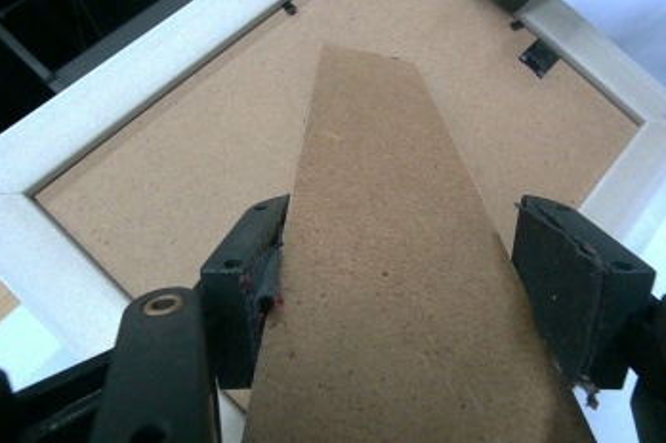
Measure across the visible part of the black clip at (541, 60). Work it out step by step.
Real size ≈ 1.4 cm
Endpoints: (527, 47), (550, 68)
Size in the image = sqrt((550 - 527)^2 + (68 - 47)^2) = 31 px
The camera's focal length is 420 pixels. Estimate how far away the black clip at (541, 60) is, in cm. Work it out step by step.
Depth = focal length * real size / size in the image = 420 * 1.4 / 31 = 19.0 cm
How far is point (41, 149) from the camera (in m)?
0.136
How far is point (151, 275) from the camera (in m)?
0.123
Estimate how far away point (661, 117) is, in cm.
19.9
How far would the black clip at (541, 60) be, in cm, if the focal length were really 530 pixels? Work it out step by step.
Depth = focal length * real size / size in the image = 530 * 1.4 / 31 = 23.9 cm
